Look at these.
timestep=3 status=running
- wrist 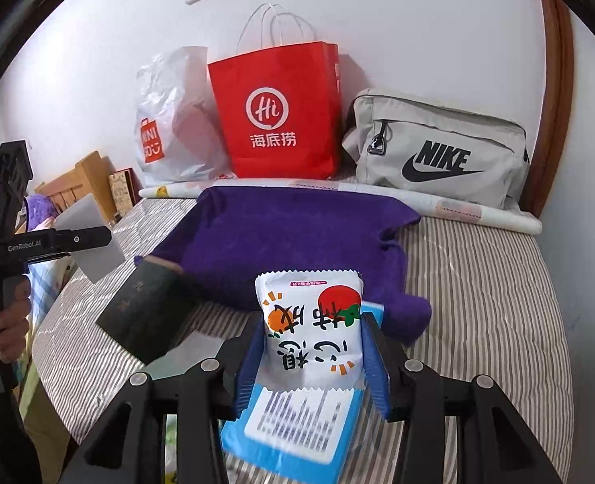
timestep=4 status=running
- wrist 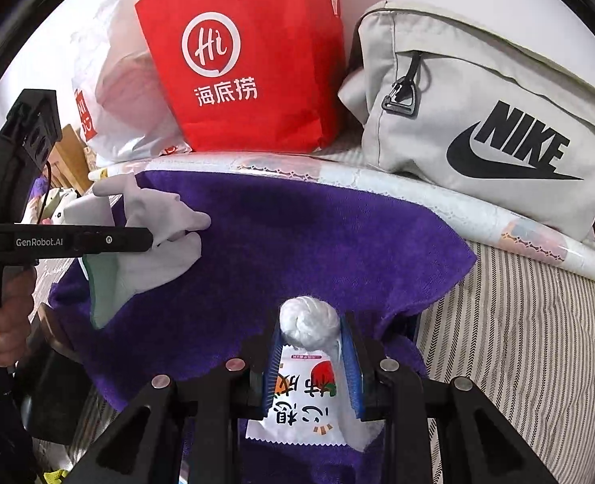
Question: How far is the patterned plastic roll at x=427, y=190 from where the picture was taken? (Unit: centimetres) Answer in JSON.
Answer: {"estimate_cm": 17.5}

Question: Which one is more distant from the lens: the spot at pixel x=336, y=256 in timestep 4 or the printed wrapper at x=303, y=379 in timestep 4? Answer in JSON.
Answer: {"estimate": "spot at pixel x=336, y=256 in timestep 4"}

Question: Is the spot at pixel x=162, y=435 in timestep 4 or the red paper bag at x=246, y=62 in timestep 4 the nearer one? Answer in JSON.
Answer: {"estimate": "spot at pixel x=162, y=435 in timestep 4"}

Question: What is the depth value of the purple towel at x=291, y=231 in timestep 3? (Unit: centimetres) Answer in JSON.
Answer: {"estimate_cm": 37.4}

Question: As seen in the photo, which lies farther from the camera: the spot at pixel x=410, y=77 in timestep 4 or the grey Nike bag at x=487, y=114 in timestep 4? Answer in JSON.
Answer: {"estimate": "spot at pixel x=410, y=77 in timestep 4"}

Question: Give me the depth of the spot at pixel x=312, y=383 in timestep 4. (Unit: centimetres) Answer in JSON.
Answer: {"estimate_cm": 12.4}

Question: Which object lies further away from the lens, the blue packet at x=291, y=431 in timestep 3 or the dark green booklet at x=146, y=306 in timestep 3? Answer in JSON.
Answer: {"estimate": "dark green booklet"}

